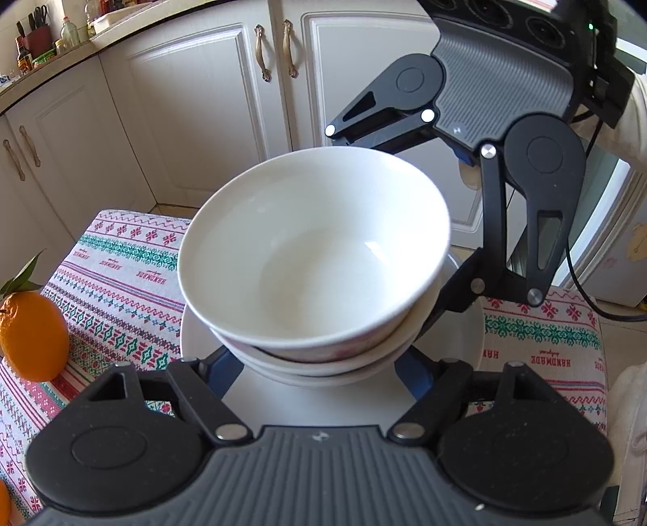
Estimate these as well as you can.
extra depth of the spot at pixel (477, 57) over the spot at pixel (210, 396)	3.5 cm
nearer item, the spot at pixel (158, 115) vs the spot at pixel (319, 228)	The spot at pixel (319, 228)
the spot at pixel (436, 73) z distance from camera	13.0 cm
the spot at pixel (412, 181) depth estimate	12.4 cm
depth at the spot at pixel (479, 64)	11.1 cm
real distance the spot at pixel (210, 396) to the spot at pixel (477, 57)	18.7 cm
